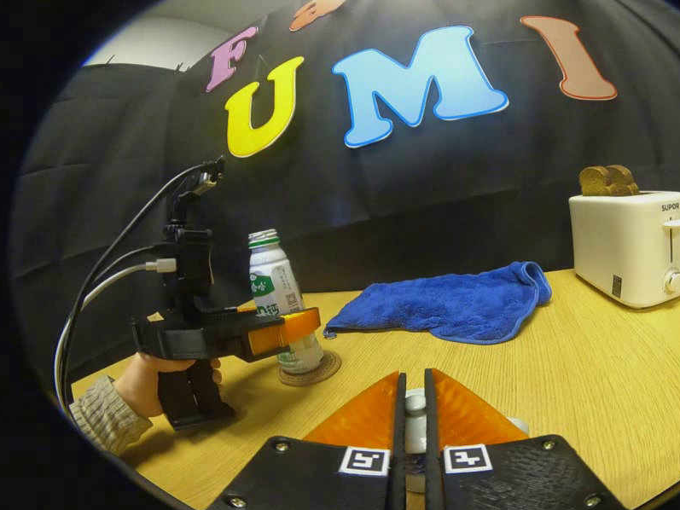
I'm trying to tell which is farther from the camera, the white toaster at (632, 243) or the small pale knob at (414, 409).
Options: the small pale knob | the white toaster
the white toaster

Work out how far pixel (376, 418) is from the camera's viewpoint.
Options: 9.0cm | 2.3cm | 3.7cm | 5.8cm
9.0cm

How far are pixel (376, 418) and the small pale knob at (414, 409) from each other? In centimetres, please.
1.9cm

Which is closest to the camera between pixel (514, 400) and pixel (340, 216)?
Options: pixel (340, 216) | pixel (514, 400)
pixel (514, 400)

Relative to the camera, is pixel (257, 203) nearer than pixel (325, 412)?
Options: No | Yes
No

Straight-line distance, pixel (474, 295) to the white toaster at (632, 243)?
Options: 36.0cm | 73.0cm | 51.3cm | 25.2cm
25.2cm

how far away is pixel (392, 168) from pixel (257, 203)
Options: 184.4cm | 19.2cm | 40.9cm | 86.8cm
40.9cm

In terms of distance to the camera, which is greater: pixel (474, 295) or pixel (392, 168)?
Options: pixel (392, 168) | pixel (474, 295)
pixel (392, 168)

